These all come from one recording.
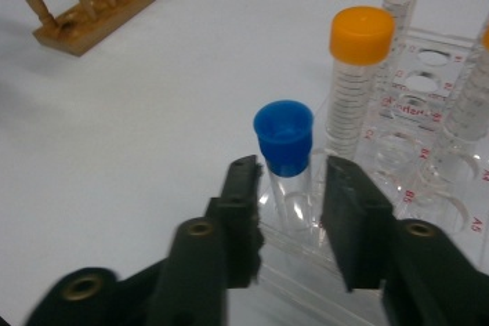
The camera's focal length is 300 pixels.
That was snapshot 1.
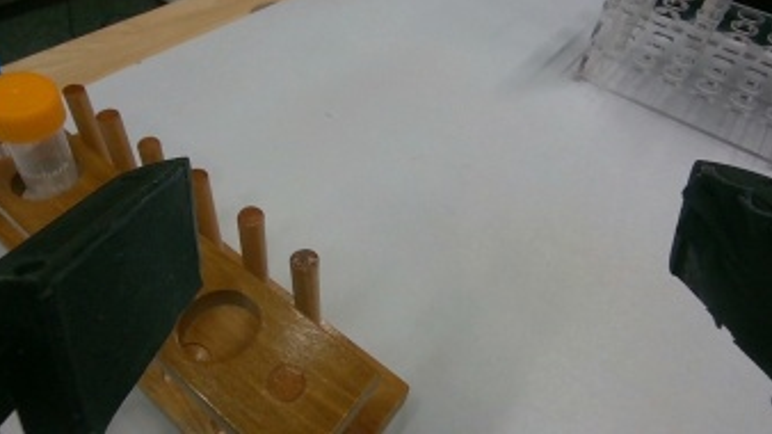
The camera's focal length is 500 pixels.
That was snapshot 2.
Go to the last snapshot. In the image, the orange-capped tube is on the left.
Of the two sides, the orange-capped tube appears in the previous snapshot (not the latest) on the right.
